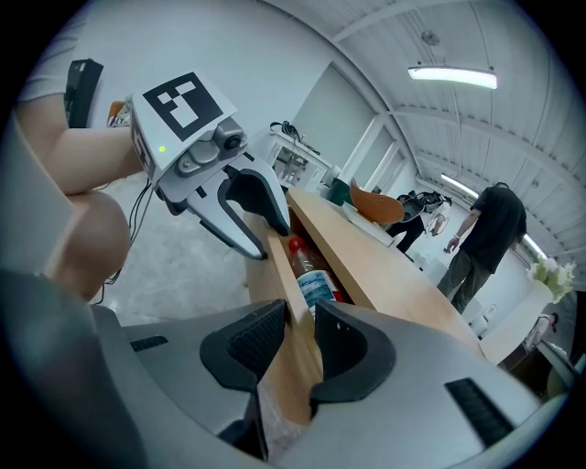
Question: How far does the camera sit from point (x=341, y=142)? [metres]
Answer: 2.560

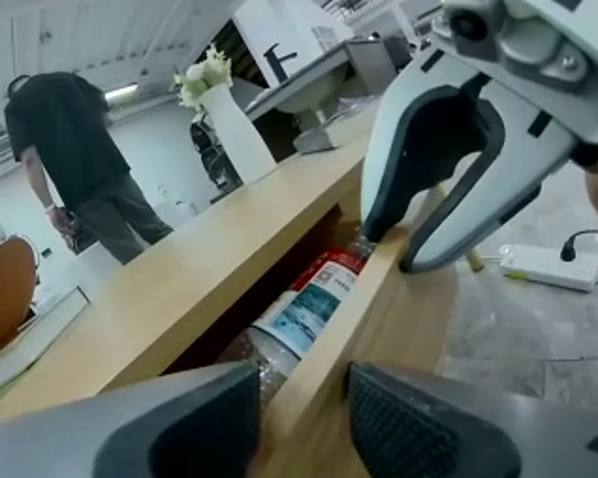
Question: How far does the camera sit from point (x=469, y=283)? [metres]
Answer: 0.665

